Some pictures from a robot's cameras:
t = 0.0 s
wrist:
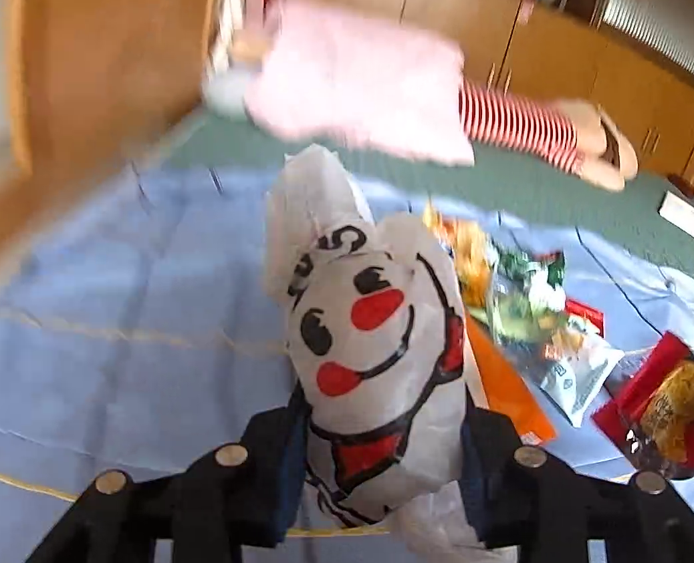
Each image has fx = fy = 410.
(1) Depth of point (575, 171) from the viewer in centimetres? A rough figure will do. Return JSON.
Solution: {"answer_cm": 99}
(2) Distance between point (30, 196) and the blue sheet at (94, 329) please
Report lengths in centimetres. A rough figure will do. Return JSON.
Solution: {"answer_cm": 20}
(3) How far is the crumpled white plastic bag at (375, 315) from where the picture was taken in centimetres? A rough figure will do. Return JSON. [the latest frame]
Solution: {"answer_cm": 10}
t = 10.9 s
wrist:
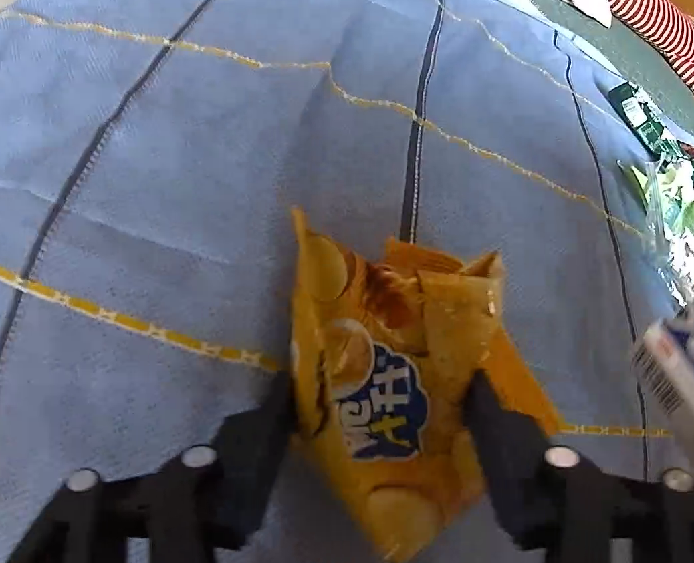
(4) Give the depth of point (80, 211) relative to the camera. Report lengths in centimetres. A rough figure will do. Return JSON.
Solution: {"answer_cm": 14}
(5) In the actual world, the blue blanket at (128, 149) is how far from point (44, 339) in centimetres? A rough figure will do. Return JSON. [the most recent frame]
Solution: {"answer_cm": 9}
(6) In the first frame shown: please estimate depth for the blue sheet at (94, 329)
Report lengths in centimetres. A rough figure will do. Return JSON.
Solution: {"answer_cm": 32}
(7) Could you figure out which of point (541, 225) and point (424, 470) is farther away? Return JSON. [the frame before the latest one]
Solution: {"answer": "point (541, 225)"}
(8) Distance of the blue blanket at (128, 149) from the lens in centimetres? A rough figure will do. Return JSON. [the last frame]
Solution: {"answer_cm": 16}
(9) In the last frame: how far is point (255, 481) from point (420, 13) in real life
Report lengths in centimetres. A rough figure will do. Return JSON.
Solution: {"answer_cm": 34}
